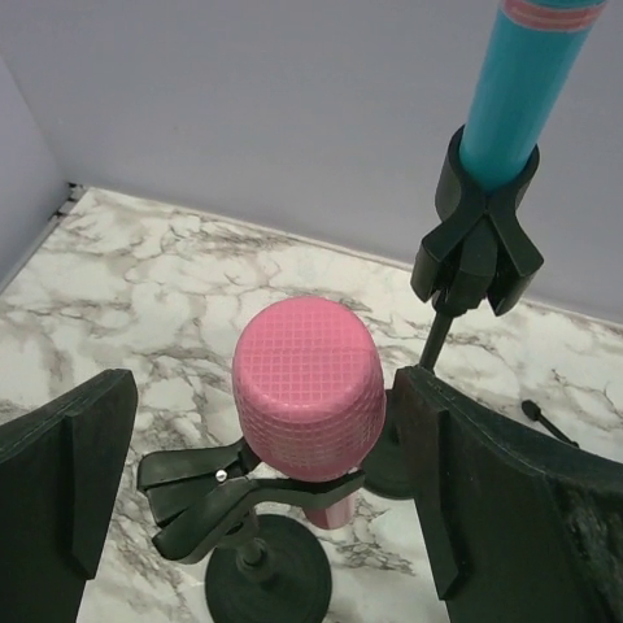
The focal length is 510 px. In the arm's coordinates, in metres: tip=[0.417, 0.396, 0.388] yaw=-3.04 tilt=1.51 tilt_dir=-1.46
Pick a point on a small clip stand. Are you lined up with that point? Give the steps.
Small clip stand: at (207, 502)
Going straight down, the gripper lands at: (262, 381)
Offset right in the picture ~ -0.023 m
Offset up in the picture ~ -0.020 m
Picture right, in the arm's axes = (cos(yaw), sin(yaw)) = (cos(-3.04), sin(-3.04)) = (-0.995, -0.101)
Picture up, in the arm's axes = (-sin(yaw), cos(yaw)) = (0.101, -0.995)
Move = offset right * picture right + offset up * picture up = -0.023 * (-0.995, -0.101) + (-0.020) * (0.101, -0.995) = (0.021, 0.022) m
Goal = tip + move = (0.417, 0.396) + (0.021, 0.022) = (0.438, 0.418) m
Length of the move = sqrt(0.021**2 + 0.022**2) = 0.030 m
Lined up (within 0.02 m)? 0.030 >= 0.02, so no
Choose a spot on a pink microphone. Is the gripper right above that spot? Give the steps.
Pink microphone: at (308, 375)
Going straight down, the gripper lands at: (262, 381)
Offset right in the picture ~ 0.013 m
Offset up in the picture ~ -0.010 m
Picture right, in the arm's axes = (cos(yaw), sin(yaw)) = (cos(-3.04), sin(-3.04)) = (-0.995, -0.101)
Picture up, in the arm's axes = (-sin(yaw), cos(yaw)) = (0.101, -0.995)
Move = offset right * picture right + offset up * picture up = 0.013 * (-0.995, -0.101) + (-0.010) * (0.101, -0.995) = (-0.014, 0.009) m
Goal = tip + move = (0.417, 0.396) + (-0.014, 0.009) = (0.403, 0.405) m
Length of the move = sqrt((-0.014)**2 + 0.009**2) = 0.017 m
Lined up (within 0.02 m)? 0.017 < 0.02, so yes
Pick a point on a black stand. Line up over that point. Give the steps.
Black stand: at (478, 256)
Going straight down, the gripper lands at: (262, 381)
Offset right in the picture ~ 0.092 m
Offset up in the picture ~ 0.084 m
Picture right, in the arm's axes = (cos(yaw), sin(yaw)) = (cos(-3.04), sin(-3.04)) = (-0.995, -0.101)
Picture up, in the arm's axes = (-sin(yaw), cos(yaw)) = (0.101, -0.995)
Move = offset right * picture right + offset up * picture up = 0.092 * (-0.995, -0.101) + 0.084 * (0.101, -0.995) = (-0.083, -0.093) m
Goal = tip + move = (0.417, 0.396) + (-0.083, -0.093) = (0.334, 0.303) m
Length of the move = sqrt((-0.083)**2 + (-0.093)**2) = 0.125 m
Already lined up (within 0.02 m)? 0.125 >= 0.02, so no
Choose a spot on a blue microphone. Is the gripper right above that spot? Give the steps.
Blue microphone: at (537, 35)
Going straight down, the gripper lands at: (262, 381)
Offset right in the picture ~ 0.099 m
Offset up in the picture ~ 0.114 m
Picture right, in the arm's axes = (cos(yaw), sin(yaw)) = (cos(-3.04), sin(-3.04)) = (-0.995, -0.101)
Picture up, in the arm's axes = (-sin(yaw), cos(yaw)) = (0.101, -0.995)
Move = offset right * picture right + offset up * picture up = 0.099 * (-0.995, -0.101) + 0.114 * (0.101, -0.995) = (-0.087, -0.123) m
Goal = tip + move = (0.417, 0.396) + (-0.087, -0.123) = (0.330, 0.273) m
Length of the move = sqrt((-0.087)**2 + (-0.123)**2) = 0.151 m
Lined up (within 0.02 m)? 0.151 >= 0.02, so no
